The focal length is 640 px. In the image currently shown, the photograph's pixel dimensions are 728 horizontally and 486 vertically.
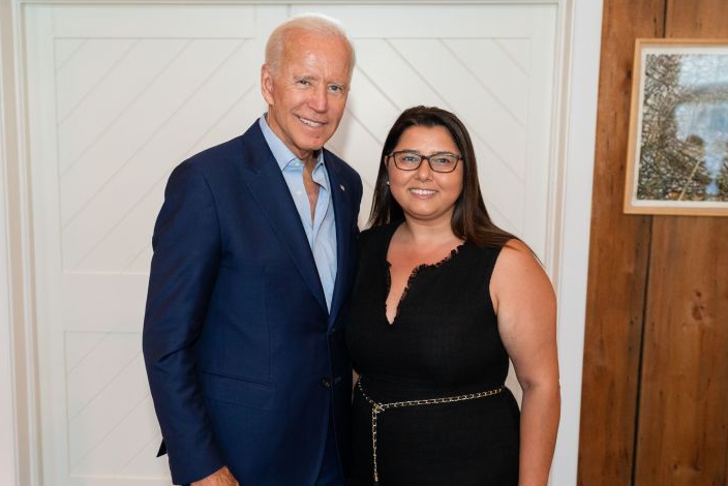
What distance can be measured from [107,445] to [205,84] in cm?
145

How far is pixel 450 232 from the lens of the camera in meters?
1.53

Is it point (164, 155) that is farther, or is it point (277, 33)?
point (164, 155)

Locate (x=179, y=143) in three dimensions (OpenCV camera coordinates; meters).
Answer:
(-0.68, -0.37, 2.35)

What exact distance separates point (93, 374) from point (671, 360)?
2.12 m

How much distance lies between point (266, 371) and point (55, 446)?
1557 mm

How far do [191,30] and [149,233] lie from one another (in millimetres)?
755

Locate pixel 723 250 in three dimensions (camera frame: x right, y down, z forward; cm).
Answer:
(121, 3, 218)

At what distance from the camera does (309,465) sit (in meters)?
1.48

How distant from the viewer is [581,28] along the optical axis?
2.12 m

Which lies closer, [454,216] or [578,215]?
[454,216]

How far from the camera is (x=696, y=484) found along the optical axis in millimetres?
2269

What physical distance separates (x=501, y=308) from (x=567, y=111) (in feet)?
3.38

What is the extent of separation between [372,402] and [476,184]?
1.84ft

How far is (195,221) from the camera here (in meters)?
1.31

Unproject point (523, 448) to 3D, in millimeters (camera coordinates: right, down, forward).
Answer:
(360, 464, 1450)

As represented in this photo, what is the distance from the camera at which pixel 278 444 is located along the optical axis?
4.67ft

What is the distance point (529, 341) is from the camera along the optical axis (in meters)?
1.41

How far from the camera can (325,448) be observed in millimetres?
1511

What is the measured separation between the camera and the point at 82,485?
2492 millimetres

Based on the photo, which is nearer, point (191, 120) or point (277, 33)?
point (277, 33)
